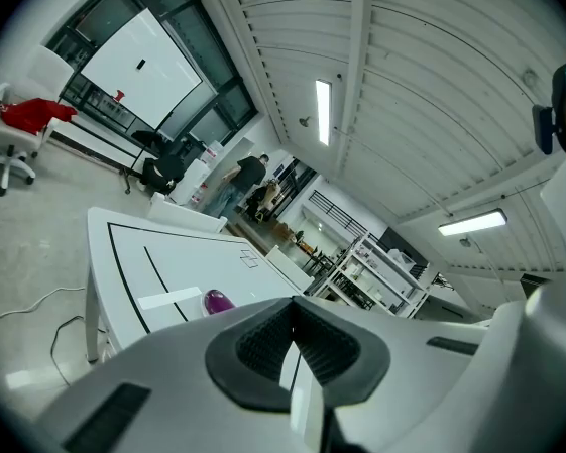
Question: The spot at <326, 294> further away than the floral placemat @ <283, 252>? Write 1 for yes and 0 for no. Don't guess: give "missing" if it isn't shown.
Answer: missing

Question: Let me know the depth of the spot at <378, 167>.
Answer: The camera is separated from the spot at <378, 167> by 2.35 metres.

Question: At which pixel can you see the eggplant, and how far away, in m? Don't guess: give "missing" if it isn't shown.
Answer: <216, 301>, 0.27 metres

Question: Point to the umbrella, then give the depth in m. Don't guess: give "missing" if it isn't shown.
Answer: missing

